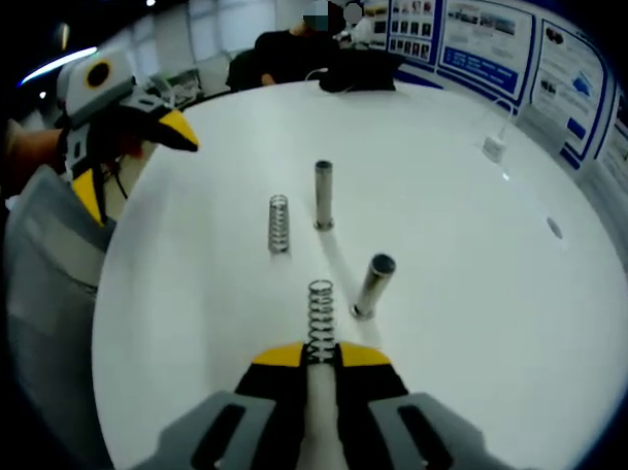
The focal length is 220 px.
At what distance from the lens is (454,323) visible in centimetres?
11.9

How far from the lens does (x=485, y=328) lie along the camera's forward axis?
112 millimetres

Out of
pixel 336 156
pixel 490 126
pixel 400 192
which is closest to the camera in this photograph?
pixel 400 192

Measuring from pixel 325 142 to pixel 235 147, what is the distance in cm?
12.4

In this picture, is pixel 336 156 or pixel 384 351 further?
pixel 336 156

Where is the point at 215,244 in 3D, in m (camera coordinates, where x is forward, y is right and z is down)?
(0.168, -0.083, 0.008)

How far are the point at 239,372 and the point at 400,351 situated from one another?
3.92 inches

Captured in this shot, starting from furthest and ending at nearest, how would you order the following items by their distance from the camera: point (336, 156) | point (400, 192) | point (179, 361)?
point (336, 156) > point (400, 192) > point (179, 361)

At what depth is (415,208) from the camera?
0.615 ft

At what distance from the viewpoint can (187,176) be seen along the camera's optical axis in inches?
9.36

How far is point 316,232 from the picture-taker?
0.566 feet

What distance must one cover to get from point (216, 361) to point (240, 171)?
0.644 feet

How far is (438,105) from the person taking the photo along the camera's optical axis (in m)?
0.44

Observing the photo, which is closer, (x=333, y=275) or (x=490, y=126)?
(x=333, y=275)

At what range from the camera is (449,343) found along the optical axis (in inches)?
4.34

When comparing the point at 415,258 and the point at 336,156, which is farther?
the point at 336,156

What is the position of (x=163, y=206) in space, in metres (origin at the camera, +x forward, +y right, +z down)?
(0.205, -0.174, -0.034)

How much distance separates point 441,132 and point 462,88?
2.34 m

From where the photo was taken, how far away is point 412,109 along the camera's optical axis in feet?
1.26

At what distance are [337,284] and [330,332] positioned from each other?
0.03 meters

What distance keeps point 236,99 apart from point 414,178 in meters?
0.49

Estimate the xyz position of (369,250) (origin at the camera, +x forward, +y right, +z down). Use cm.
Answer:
(16.0, 4.2, 1.2)

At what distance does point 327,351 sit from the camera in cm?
11.4
